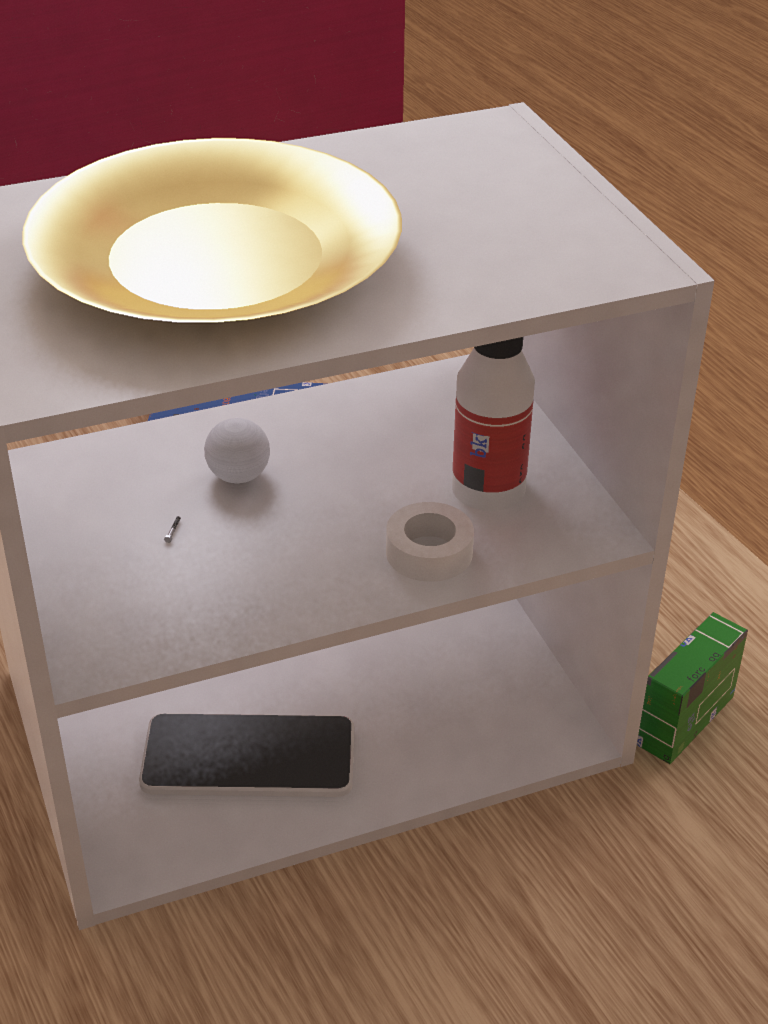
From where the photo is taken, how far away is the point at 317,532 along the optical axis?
95.8 cm

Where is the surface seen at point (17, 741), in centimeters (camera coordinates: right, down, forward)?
(-26.3, 16.5, 108.8)

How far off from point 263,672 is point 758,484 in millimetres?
1436

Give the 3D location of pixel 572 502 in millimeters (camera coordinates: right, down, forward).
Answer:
(122, -6, 984)

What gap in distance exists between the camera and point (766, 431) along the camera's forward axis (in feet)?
8.182

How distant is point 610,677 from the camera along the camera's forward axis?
1055mm

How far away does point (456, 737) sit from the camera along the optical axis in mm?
1081

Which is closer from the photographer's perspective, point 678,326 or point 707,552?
point 678,326

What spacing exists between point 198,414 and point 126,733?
234 millimetres

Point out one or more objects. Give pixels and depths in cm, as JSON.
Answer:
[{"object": "box", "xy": [691, 687], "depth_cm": 103.9}, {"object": "phone", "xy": [248, 755], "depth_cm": 105.5}]

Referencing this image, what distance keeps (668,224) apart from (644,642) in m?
2.181

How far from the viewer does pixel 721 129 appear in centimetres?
338.0

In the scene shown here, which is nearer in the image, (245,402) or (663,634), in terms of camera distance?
(245,402)

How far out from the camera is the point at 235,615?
898 mm

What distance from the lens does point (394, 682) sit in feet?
3.682

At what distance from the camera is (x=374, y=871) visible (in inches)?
39.45

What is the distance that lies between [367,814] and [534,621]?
0.741 feet

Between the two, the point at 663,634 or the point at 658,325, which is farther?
the point at 663,634
